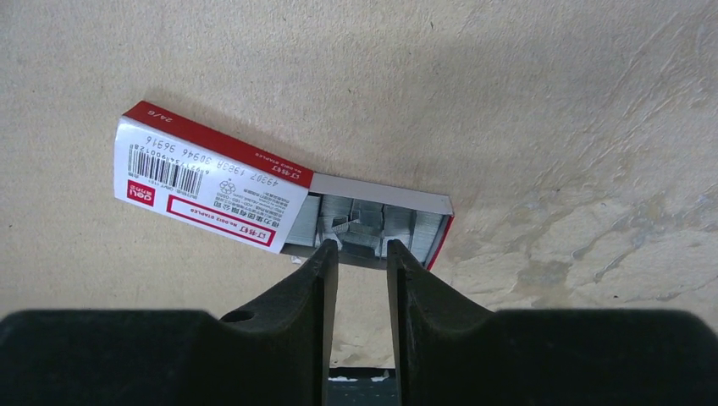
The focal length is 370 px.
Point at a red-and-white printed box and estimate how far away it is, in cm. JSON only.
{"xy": [193, 175], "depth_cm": 13.4}
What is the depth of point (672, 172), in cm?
14.5
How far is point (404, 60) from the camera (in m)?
0.12
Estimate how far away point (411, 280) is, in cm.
9.9
